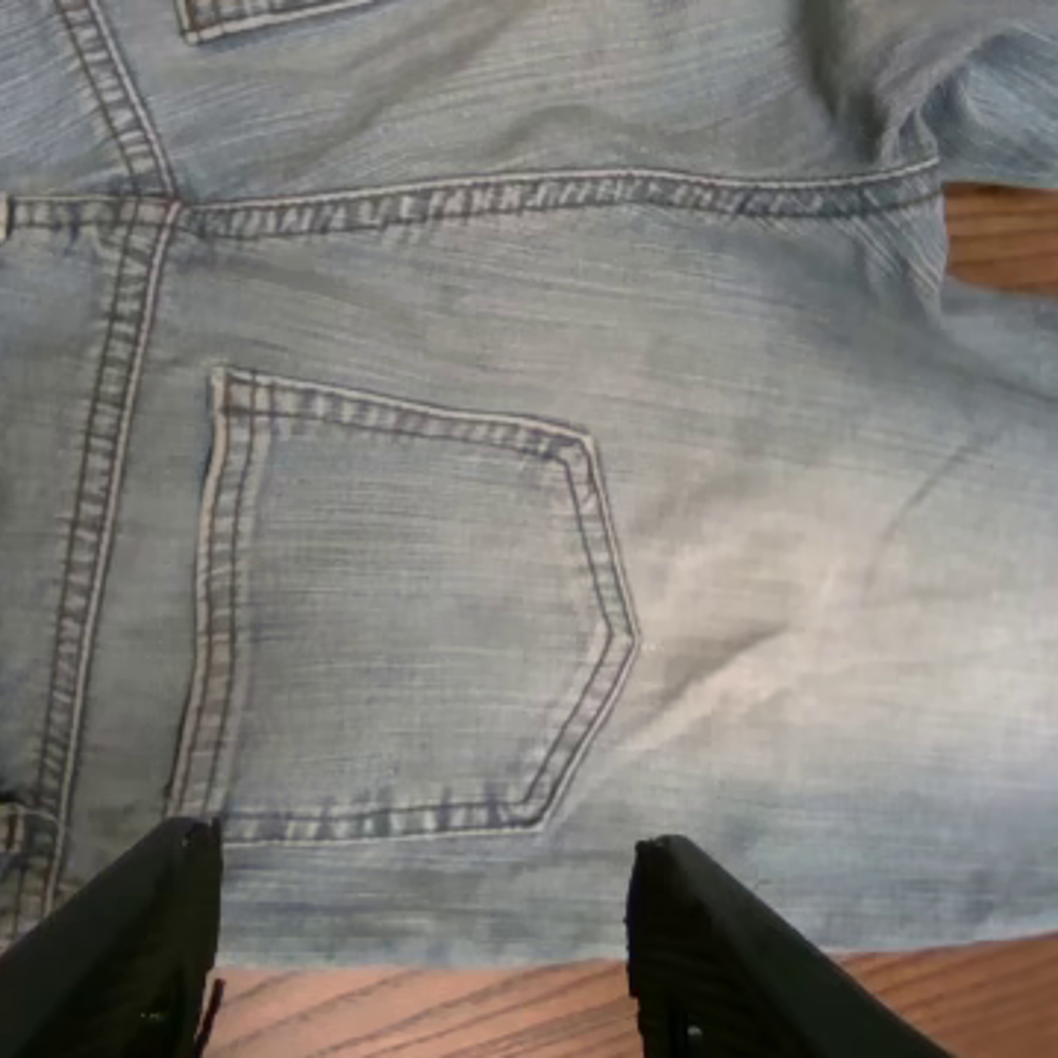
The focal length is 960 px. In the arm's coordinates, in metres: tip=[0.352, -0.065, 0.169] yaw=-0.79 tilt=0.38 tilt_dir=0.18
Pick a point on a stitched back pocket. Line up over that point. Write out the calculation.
Stitched back pocket: at (418, 630)
Spot straight below the gripper: (287, 561)
Gap right in the image ~ 0.038 m
Gap up in the image ~ -0.022 m
Image right, in the arm's axes = (cos(yaw), sin(yaw)) = (cos(-0.79), sin(-0.79)) = (0.704, -0.710)
Image up, in the arm's axes = (-sin(yaw), cos(yaw)) = (0.710, 0.704)
Move = gap right * image right + gap up * image up = 0.038 * (0.704, -0.710) + (-0.022) * (0.710, 0.704) = (0.011, -0.042) m
Target = tip + move = (0.352, -0.065) + (0.011, -0.042) = (0.363, -0.107) m
Length of the move = sqrt(0.011**2 + (-0.042)**2) = 0.043 m
Lined up before moving (within 0.02 m)? 0.043 >= 0.02, so no
